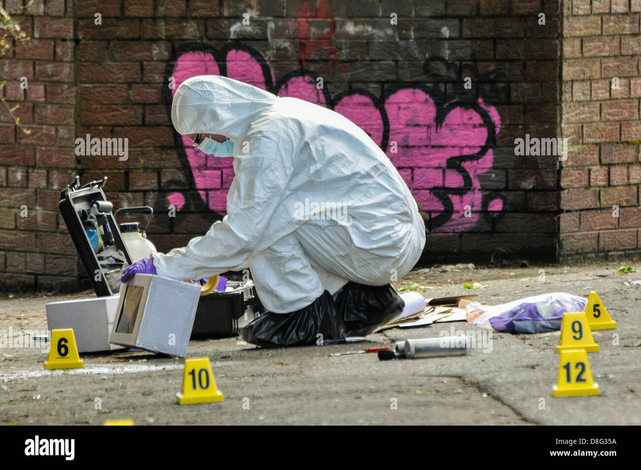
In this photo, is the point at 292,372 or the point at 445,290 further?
the point at 445,290

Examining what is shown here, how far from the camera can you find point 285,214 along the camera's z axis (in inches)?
316

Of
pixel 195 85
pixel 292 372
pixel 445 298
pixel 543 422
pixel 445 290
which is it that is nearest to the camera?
pixel 543 422

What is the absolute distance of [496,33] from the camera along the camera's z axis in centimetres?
1431

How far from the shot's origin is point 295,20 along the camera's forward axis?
14.2 meters

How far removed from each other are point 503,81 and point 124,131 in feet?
12.0

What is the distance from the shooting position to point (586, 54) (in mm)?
14414

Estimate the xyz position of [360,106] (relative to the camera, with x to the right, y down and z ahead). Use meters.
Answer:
(0.38, -1.24, 14.37)

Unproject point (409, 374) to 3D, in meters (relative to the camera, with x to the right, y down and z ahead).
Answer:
(0.40, 0.62, 6.67)

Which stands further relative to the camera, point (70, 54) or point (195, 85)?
point (70, 54)

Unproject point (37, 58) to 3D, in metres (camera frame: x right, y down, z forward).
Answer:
(-2.63, -1.63, 13.87)

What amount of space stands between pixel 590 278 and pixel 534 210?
1903 millimetres

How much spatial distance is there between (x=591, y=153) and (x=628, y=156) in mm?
514

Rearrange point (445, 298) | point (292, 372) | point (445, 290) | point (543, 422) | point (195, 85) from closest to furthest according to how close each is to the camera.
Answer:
point (543, 422), point (292, 372), point (195, 85), point (445, 298), point (445, 290)

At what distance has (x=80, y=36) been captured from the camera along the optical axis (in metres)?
13.9

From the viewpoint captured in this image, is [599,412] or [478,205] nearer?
[599,412]

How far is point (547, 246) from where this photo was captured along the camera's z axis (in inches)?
572

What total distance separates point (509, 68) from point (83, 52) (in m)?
4.06

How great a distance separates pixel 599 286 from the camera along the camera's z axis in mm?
11484

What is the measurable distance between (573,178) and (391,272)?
6.53 m

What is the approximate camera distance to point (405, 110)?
14.4 meters

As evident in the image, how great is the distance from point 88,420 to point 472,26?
31.0 ft

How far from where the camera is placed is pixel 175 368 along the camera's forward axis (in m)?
7.59
